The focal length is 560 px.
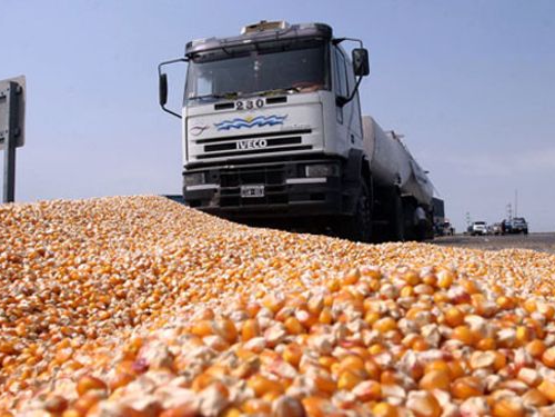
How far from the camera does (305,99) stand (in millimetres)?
8006

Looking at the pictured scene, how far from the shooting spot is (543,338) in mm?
2207

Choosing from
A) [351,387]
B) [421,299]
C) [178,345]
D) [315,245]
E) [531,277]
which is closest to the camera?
[351,387]

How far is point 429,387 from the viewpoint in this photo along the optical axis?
1764 millimetres

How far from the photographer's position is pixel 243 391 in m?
1.52

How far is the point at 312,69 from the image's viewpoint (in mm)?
8135

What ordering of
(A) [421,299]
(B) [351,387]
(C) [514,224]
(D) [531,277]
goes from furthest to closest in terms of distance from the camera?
(C) [514,224], (D) [531,277], (A) [421,299], (B) [351,387]

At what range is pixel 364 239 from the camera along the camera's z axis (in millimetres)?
9186

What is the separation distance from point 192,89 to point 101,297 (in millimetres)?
5275

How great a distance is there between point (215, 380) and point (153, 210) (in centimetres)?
754

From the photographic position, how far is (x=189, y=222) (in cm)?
794

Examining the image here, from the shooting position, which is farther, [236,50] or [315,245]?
[236,50]

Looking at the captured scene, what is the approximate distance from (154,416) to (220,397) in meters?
0.17

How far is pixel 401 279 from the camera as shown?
2.63m

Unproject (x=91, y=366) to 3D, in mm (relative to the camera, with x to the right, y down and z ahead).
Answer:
(-764, 648, 2318)

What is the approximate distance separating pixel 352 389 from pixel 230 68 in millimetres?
7350

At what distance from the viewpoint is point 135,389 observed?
1616 millimetres

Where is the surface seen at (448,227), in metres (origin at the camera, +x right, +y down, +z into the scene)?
(17.47, 1.92, 56.00)

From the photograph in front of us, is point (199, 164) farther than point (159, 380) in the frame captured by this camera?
Yes

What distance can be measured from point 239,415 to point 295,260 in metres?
2.74

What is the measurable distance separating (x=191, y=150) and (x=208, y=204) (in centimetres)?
86

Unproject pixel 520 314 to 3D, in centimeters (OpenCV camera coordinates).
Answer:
(104, 45, 234)

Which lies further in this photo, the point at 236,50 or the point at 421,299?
the point at 236,50
